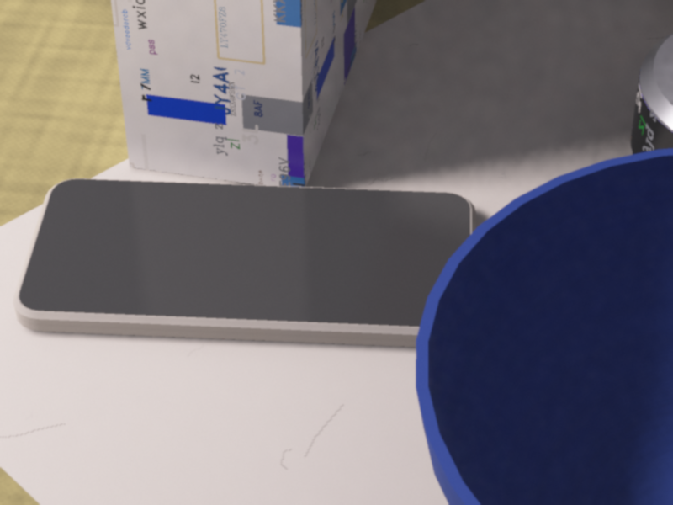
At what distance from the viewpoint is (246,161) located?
54.0 cm

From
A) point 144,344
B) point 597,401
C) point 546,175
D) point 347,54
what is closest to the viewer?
point 597,401

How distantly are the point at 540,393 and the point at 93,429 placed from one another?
12.7 centimetres

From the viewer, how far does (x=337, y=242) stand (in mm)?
511

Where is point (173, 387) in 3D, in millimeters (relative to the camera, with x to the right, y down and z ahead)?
(-48, 40, 474)

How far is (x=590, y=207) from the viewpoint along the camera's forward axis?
0.45 m

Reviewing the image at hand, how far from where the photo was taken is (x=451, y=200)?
0.53m

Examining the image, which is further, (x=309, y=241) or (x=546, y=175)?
(x=546, y=175)

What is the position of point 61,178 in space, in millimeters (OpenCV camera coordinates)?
(-94, -25, 551)

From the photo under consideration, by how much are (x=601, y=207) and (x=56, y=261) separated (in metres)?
0.17

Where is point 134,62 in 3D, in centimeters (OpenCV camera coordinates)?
(-6.6, -6.1, 52.4)

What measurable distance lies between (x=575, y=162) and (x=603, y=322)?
11.1cm

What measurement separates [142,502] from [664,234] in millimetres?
164

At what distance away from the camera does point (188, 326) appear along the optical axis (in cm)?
48.5

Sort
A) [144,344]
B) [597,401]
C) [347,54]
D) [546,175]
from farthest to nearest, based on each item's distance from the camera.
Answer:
[347,54] > [546,175] > [144,344] > [597,401]

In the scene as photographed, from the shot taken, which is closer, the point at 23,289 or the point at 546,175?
the point at 23,289

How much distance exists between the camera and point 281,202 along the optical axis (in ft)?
1.73

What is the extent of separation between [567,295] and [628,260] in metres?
0.02

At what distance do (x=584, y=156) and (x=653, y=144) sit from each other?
3.3cm

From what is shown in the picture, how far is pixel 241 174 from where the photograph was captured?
54.4cm

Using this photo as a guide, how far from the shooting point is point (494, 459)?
1.380 ft

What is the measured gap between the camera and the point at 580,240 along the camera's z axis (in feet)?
1.48
